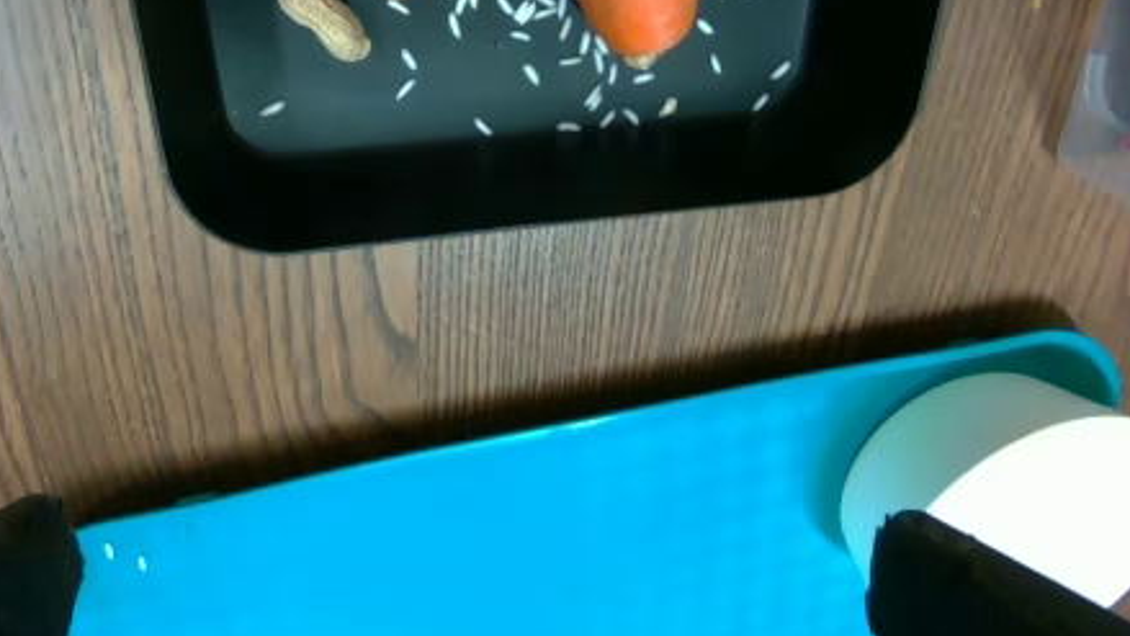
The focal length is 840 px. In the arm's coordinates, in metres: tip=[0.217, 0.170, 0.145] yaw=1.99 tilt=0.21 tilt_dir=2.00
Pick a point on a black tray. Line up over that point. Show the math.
Black tray: pixel (366, 168)
Going straight down, the gripper lands at: (358, 131)
Offset right in the picture ≈ 0.001 m
Offset up in the picture ≈ -0.009 m
Picture right, in the arm's axes = (cos(yaw), sin(yaw)) = (cos(1.99), sin(1.99)) = (-0.407, 0.913)
Picture up, in the arm's axes = (-sin(yaw), cos(yaw)) = (-0.913, -0.407)
Move = offset right × picture right + offset up × picture up = 0.001 × (-0.407, 0.913) + (-0.009) × (-0.913, -0.407) = (0.008, 0.005) m
New position = tip + move = (0.217, 0.170) + (0.008, 0.005) = (0.225, 0.175) m
Distance to move = √(0.008² + 0.005²) = 0.009 m
Lined up already (within 0.02 m)? 0.009 < 0.02, so yes
